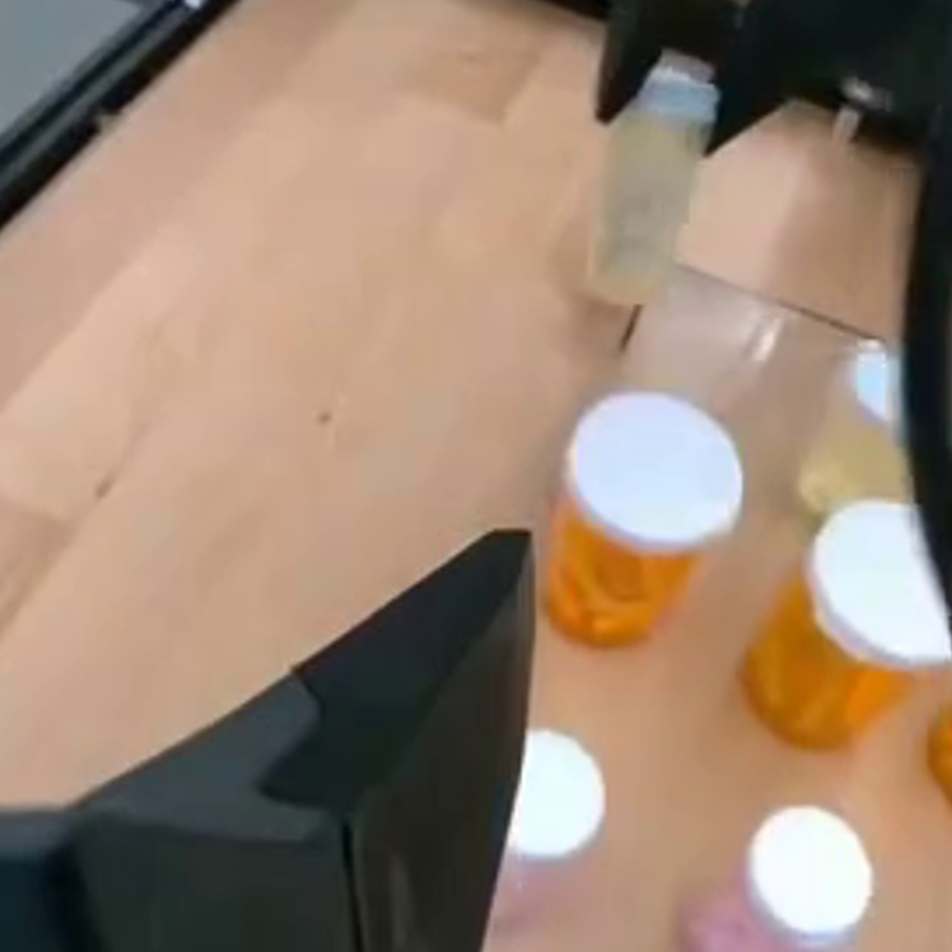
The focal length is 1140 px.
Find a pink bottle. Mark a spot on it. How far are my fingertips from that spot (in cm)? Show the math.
Where the fingertips would meet: pixel (739, 598), depth ~ 10.9 cm
Pink bottle: pixel (785, 915), depth ~ 22.9 cm
Forward = object depth - fingertip depth = 22.9 - 10.9 = 12.0 cm
Right of the fingertips ~ 2.1 cm
Down from the fingertips ~ 8.4 cm
Straight-line distance = sqrt(forward**2 + right**2 + down**2) = sqrt(12.0**2 + 2.1**2 + 8.4**2) = 14.8 cm
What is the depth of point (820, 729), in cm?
31.4
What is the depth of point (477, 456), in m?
0.41
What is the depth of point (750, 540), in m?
0.36
